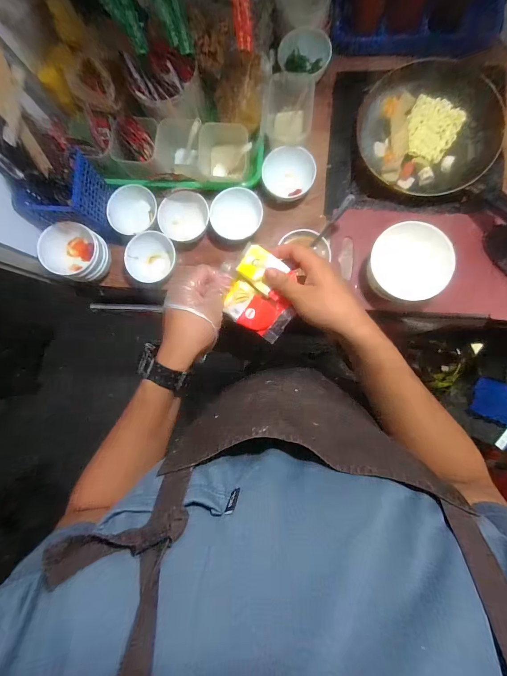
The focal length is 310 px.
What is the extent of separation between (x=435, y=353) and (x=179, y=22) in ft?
4.091

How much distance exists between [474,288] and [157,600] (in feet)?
2.124

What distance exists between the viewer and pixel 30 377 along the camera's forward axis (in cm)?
53.5

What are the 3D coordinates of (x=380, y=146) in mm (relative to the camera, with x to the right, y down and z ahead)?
(230, -348, 557)

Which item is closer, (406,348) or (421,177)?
(421,177)

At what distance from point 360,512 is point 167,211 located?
54.3 centimetres

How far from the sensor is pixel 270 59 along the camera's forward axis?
50.3 cm

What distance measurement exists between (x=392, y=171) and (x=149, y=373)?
1.744ft

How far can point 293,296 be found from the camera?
38.1 cm

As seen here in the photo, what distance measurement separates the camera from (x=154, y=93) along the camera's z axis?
19.63 inches

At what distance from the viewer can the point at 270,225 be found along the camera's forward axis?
0.588 metres

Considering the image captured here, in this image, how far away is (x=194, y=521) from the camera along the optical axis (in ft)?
0.652

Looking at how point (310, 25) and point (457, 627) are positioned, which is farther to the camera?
point (310, 25)

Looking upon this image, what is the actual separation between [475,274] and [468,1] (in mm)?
474

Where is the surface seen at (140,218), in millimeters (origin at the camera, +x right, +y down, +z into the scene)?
(-222, -233, 601)

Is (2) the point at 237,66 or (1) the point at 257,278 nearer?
(1) the point at 257,278

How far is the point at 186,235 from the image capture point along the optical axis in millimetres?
566

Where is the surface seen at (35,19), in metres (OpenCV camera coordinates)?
(-0.342, -0.501, 0.482)

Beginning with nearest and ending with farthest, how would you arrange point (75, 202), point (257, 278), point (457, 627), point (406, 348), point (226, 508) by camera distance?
point (457, 627) → point (226, 508) → point (257, 278) → point (75, 202) → point (406, 348)

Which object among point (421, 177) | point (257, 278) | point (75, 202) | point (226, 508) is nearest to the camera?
point (226, 508)

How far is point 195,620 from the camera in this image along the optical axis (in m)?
0.155

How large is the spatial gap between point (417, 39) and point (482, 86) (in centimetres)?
16.5

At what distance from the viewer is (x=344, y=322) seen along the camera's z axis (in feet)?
1.182
